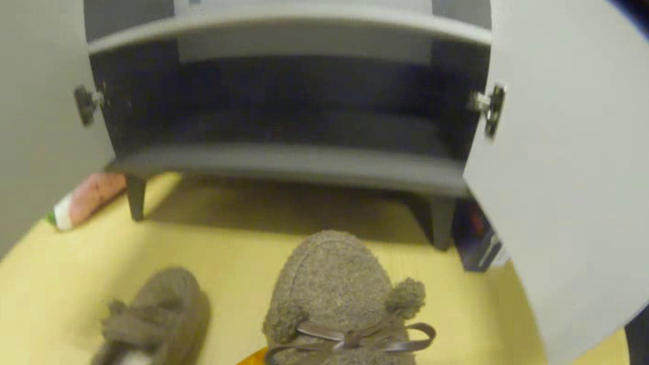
Query: Less than 70 cm between the lens and the point at [479, 62]? (yes/no)
Result: Yes
Query: Looking at this photo, would you say the point at [452, 190] is nearer to the camera than the point at [324, 307]? (yes/no)
Result: No
Query: Tell me the depth offset from the point at [346, 290] to the point at [427, 363].
Result: 8.1 cm
Query: What's the range from the camera to the point at [445, 323]?
Result: 26.7 cm
